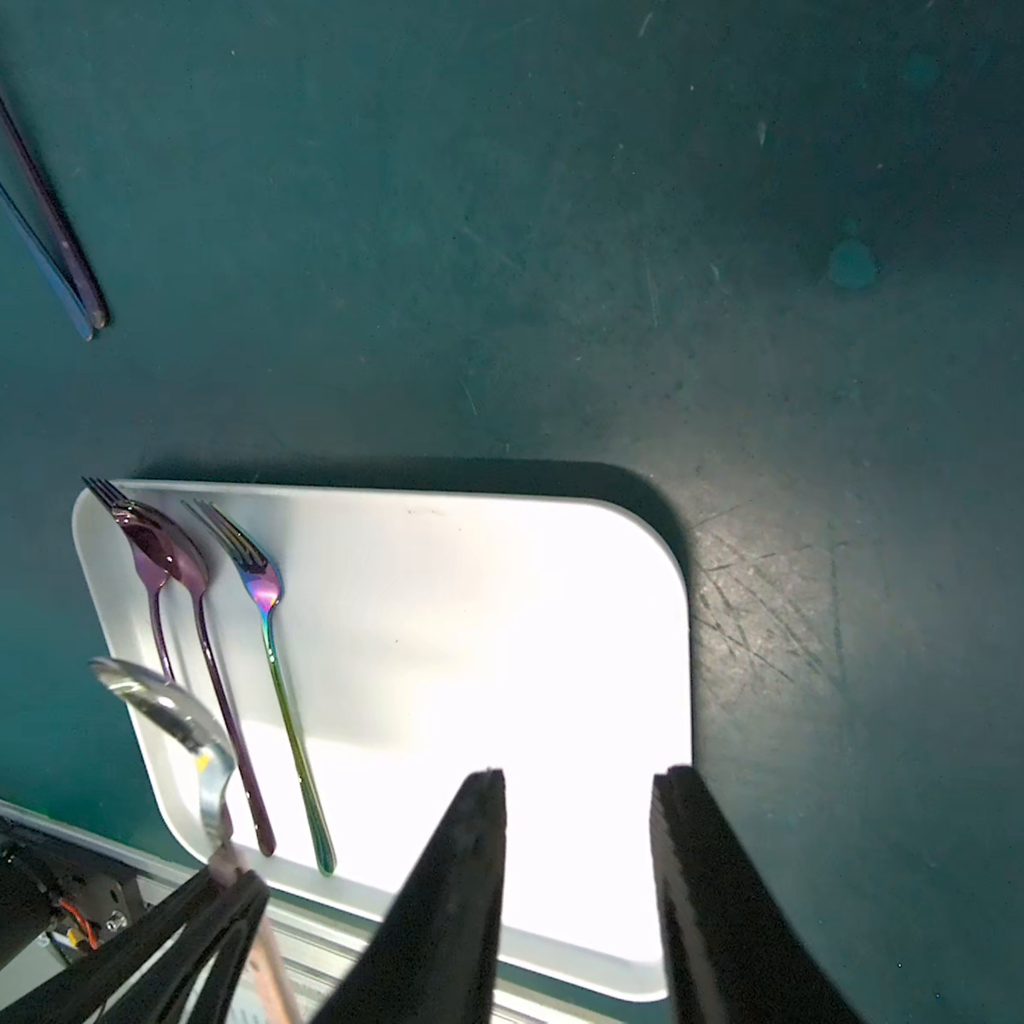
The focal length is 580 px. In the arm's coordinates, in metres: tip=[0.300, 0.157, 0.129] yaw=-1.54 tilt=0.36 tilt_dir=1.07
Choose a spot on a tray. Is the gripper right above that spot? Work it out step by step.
Tray: pixel (479, 624)
Where the gripper would land: (685, 555)
Offset right in the image ≈ -0.081 m
Offset up in the image ≈ -0.040 m
Image right, in the arm's axes = (cos(yaw), sin(yaw)) = (cos(-1.54), sin(-1.54)) = (0.031, -1.000)
Image up, in the arm's axes = (-sin(yaw), cos(yaw)) = (1.000, 0.031)
Move = offset right × image right + offset up × image up = -0.081 × (0.031, -1.000) + (-0.040) × (1.000, 0.031) = (-0.043, 0.080) m
Goal = tip + move = (0.300, 0.157) + (-0.043, 0.080) = (0.257, 0.237) m
Length of the move = √((-0.043)² + 0.080²) = 0.091 m
Lined up (within 0.02 m)? 0.091 ≥ 0.02, so no
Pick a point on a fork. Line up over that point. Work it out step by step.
Fork: pixel (263, 584)
Where the gripper would land: (685, 555)
Offset right in the image ≈ -0.189 m
Offset up in the image ≈ -0.037 m
Image right, in the arm's axes = (cos(yaw), sin(yaw)) = (cos(-1.54), sin(-1.54)) = (0.031, -1.000)
Image up, in the arm's axes = (-sin(yaw), cos(yaw)) = (1.000, 0.031)
Move = offset right × image right + offset up × image up = -0.189 × (0.031, -1.000) + (-0.037) × (1.000, 0.031) = (-0.043, 0.188) m
Goal = tip + move = (0.300, 0.157) + (-0.043, 0.188) = (0.257, 0.345) m
Length of the move = √((-0.043)² + 0.188²) = 0.193 m
Lined up already (within 0.02 m)? 0.193 ≥ 0.02, so no
